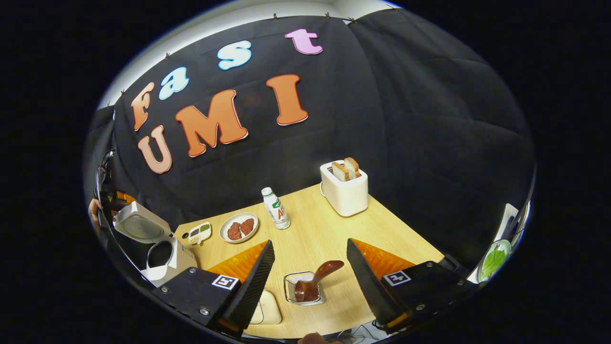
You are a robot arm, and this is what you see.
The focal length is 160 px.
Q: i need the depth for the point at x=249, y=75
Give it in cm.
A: 58.1 cm or so.
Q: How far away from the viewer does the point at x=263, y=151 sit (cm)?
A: About 76.2 cm.
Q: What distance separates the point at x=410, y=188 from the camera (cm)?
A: About 74.9 cm from the camera.
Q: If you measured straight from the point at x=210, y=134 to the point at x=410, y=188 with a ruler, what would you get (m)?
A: Just about 1.150 m.
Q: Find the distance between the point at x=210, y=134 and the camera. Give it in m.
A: Somewhere near 0.652 m.
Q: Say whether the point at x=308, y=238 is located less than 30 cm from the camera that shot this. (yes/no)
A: No
